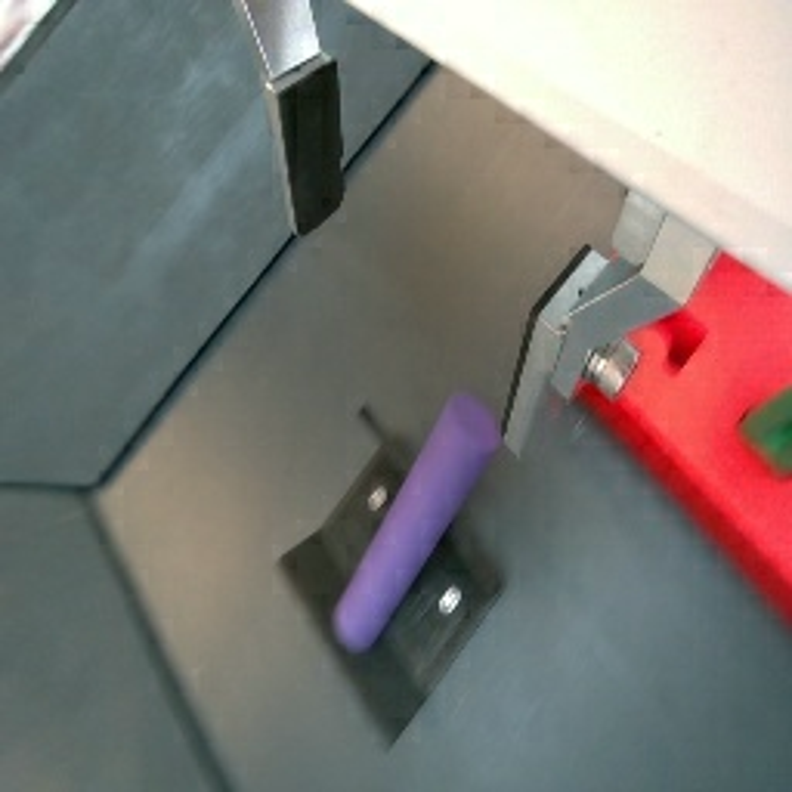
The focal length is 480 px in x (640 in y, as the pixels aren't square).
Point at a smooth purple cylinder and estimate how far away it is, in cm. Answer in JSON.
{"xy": [465, 434], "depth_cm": 24.8}
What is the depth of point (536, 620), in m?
0.330
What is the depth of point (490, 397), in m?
0.371
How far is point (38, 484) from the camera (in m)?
0.424
